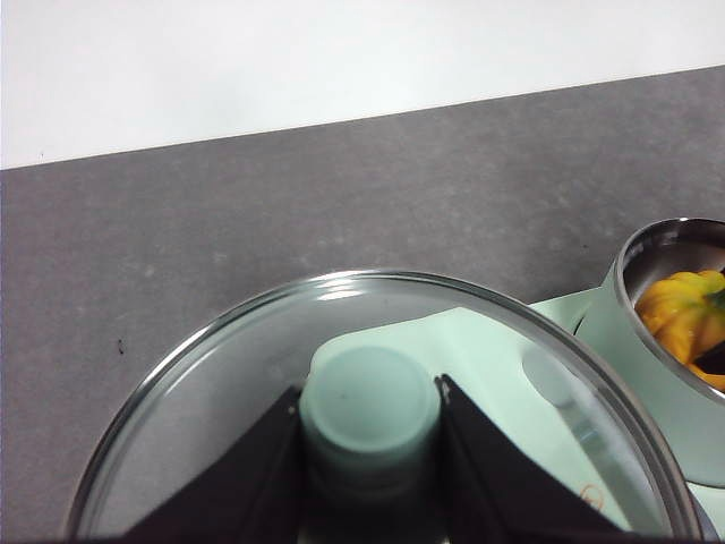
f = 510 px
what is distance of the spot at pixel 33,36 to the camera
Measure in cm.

47.5 centimeters.

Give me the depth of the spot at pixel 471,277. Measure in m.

0.503 meters.

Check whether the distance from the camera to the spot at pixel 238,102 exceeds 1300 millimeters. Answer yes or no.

No.

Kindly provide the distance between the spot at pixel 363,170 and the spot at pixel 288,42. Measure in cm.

16.0 centimeters.

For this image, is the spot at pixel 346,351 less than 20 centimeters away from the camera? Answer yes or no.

Yes.

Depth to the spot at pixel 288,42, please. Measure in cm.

56.5 centimeters.

